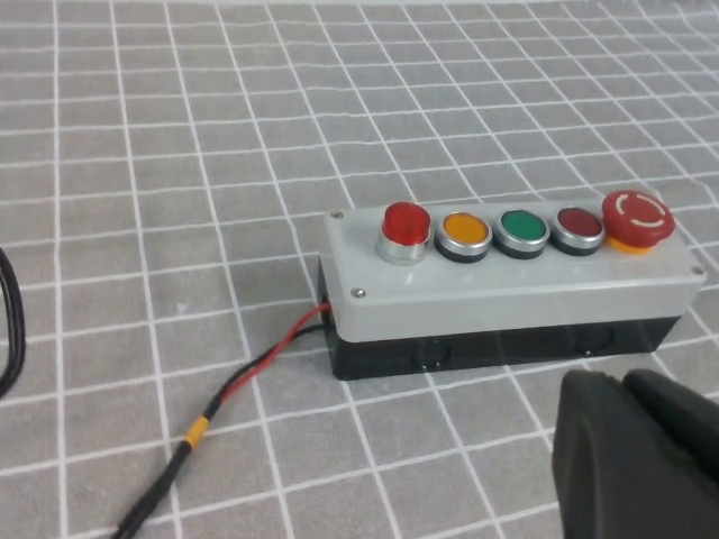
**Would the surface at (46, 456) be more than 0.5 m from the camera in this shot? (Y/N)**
N.

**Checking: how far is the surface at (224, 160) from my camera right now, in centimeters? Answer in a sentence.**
From the viewpoint of this photo, the surface at (224, 160) is 50 cm away.

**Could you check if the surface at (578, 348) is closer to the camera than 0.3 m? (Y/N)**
N.

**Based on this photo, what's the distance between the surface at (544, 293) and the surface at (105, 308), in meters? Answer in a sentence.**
Measured point to point, the surface at (544, 293) and the surface at (105, 308) are 0.24 m apart.

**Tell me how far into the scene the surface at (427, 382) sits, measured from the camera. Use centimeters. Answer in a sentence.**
Measured from the camera, the surface at (427, 382) is 38 cm away.

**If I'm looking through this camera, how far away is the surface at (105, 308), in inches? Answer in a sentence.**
The distance between the lens and the surface at (105, 308) is 15 in.

